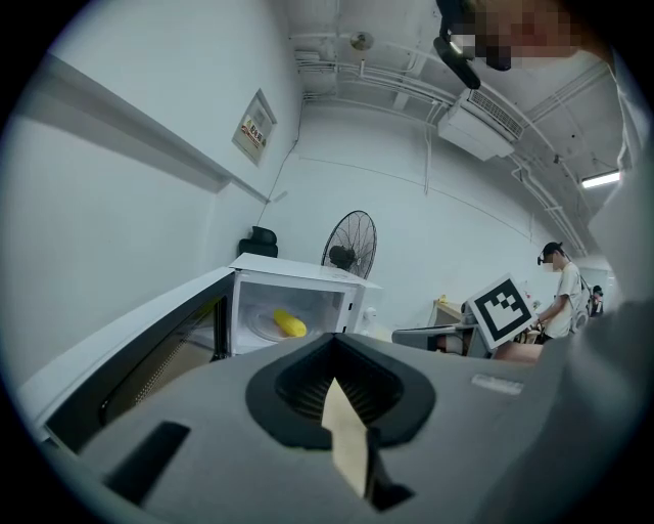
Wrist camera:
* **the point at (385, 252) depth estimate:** 1.71 m
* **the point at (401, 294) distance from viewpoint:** 1.73 m
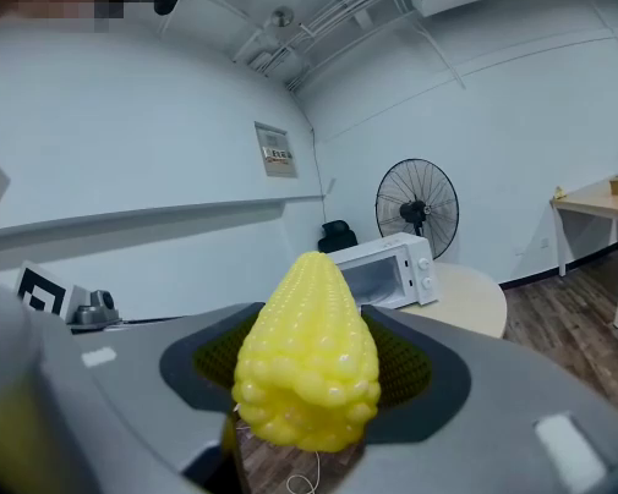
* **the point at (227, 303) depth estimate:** 1.18 m
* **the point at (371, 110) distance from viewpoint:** 1.59 m
